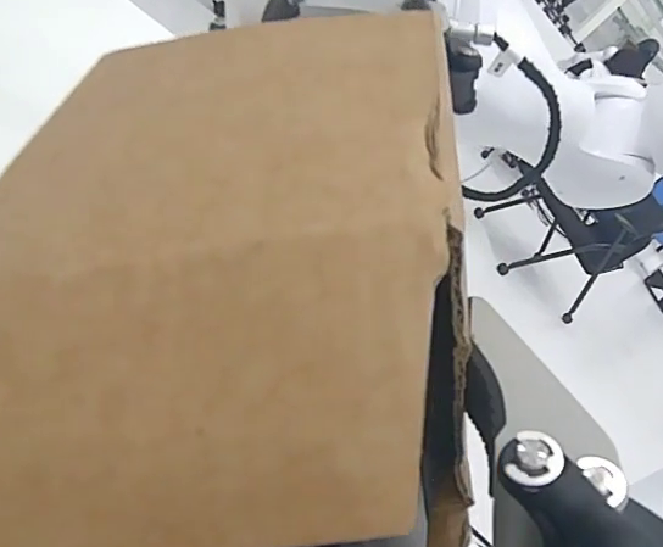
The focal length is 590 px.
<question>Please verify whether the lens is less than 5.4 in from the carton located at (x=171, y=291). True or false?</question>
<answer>true</answer>
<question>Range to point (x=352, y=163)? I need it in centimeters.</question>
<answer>roughly 9.6 cm</answer>
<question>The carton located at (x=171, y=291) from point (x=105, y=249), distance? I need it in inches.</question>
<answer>roughly 0.6 in</answer>
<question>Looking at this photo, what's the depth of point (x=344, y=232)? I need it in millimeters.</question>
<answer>roughly 85 mm</answer>
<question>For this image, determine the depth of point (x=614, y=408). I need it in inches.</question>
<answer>roughly 113.9 in</answer>
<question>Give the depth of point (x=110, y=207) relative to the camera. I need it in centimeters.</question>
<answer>roughly 9.9 cm</answer>
